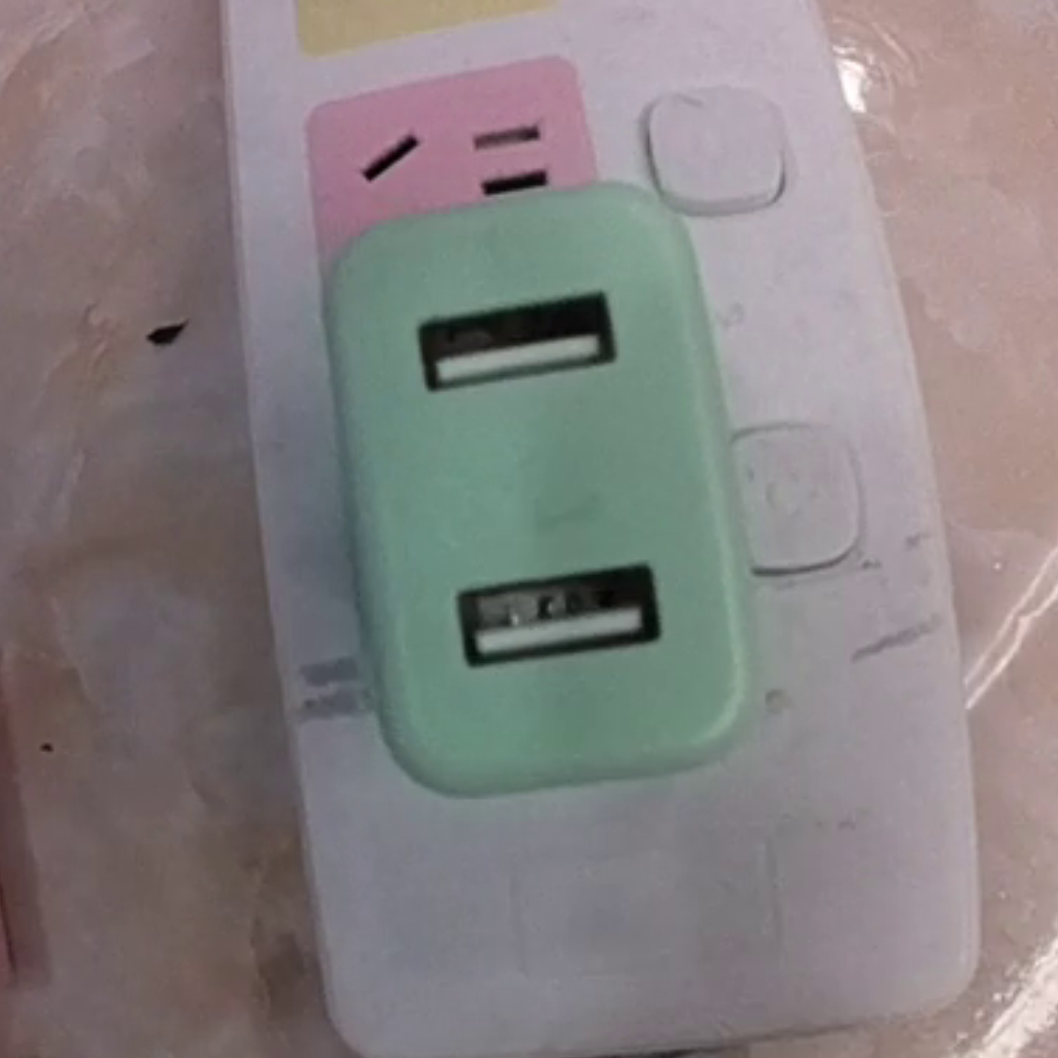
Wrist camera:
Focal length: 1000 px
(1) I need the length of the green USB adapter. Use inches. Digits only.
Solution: 1.5
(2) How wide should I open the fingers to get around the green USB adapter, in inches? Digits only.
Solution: 1.0
